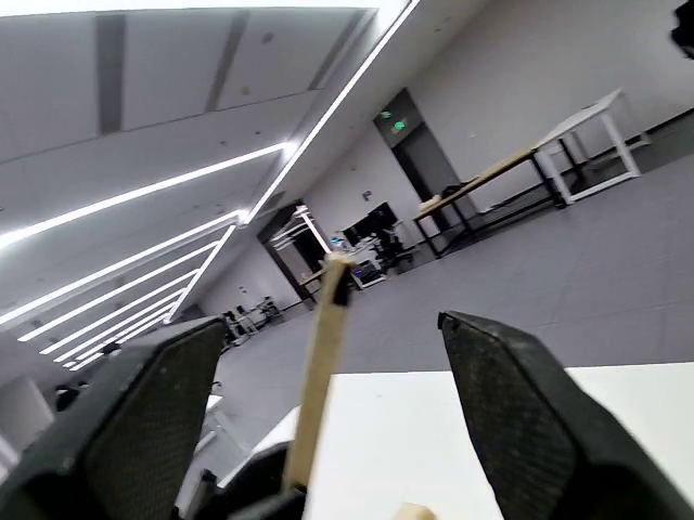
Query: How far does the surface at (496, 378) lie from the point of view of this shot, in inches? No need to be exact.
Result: 3
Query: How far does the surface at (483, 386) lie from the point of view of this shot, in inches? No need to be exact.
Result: 3
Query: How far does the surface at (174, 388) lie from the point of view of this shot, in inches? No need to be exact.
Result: 3
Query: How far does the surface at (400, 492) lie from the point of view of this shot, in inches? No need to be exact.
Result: 15
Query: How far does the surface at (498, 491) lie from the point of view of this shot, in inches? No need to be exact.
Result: 3
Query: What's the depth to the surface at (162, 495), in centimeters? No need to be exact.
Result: 7
